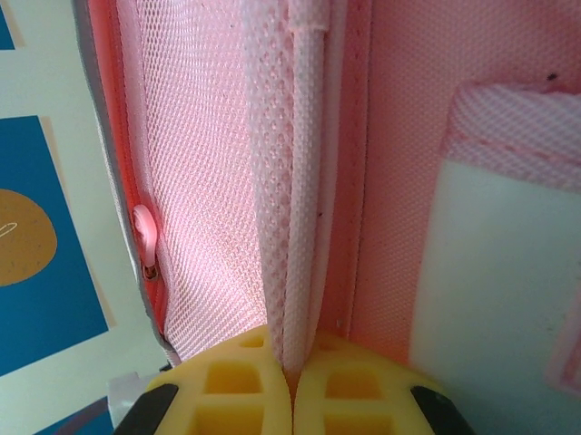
Input: Depth estimate for the spot at (95, 281), please. (in millimeters) Digits only.
Output: 669
Input: Find the distance between the spot at (82, 306) and the camera. (in millimeters) Digits only.
Output: 657
Input: Checking: how far is the spot at (234, 388) from my camera right now in millimeters? Digits only.
Output: 70
Input: what is distance between the spot at (83, 120) and the spot at (90, 391)
(in millimeters) Digits only.
Output: 510
Input: From this vantage point, how far off is the spot at (29, 352) in millimeters? Digits only.
Output: 612
